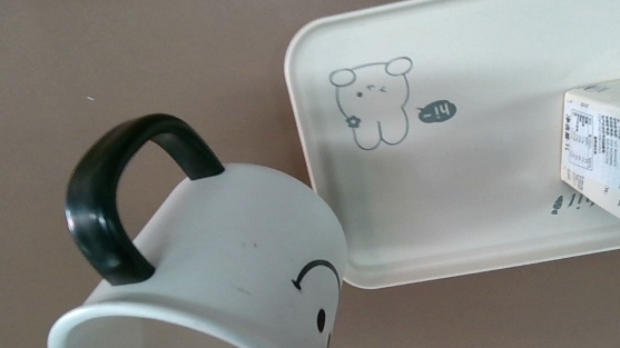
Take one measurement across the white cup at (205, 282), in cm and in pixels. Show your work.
Real span ≈ 8.7 cm
Endpoints: (90, 262), (337, 307)
Apparent span = √((337 − 90)² + (307 − 262)²) = 251 px
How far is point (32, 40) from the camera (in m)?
0.30
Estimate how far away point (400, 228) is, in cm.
36.2
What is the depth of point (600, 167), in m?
0.29
